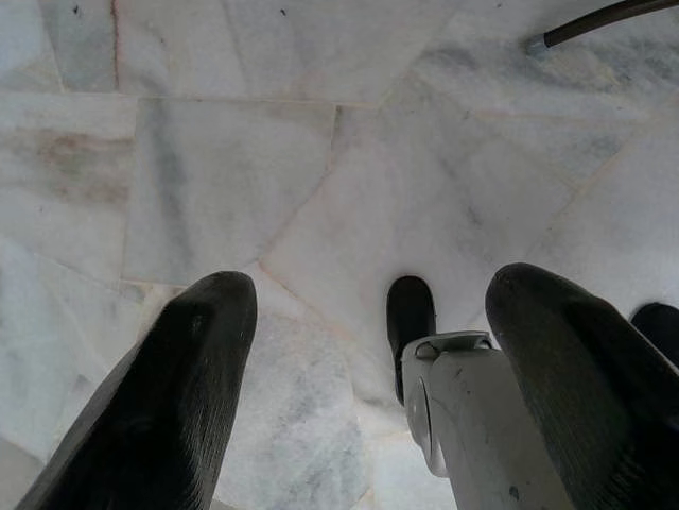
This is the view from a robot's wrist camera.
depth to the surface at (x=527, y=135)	0.64 meters
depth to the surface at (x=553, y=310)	0.08 meters
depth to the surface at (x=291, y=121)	0.68 meters
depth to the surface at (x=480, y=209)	0.65 meters
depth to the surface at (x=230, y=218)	0.69 meters
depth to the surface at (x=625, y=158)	0.63 meters
